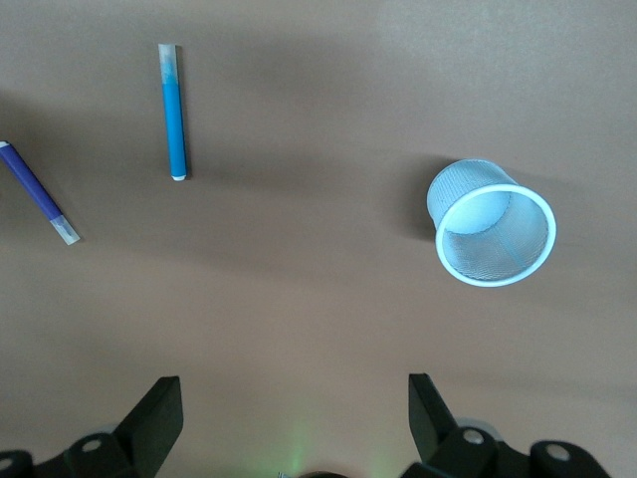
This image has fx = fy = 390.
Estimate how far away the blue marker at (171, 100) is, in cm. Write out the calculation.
Real span ≈ 13.0 cm
Edges: (167, 44), (179, 180)
Span in the image = √((179 − 167)² + (180 − 44)²) = 137 px
Distance = focal length × real span / span in the image = 390 × 13.0 / 137 = 37.0 cm
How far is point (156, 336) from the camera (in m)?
0.543
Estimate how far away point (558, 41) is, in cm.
31.6
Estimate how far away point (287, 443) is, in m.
0.614
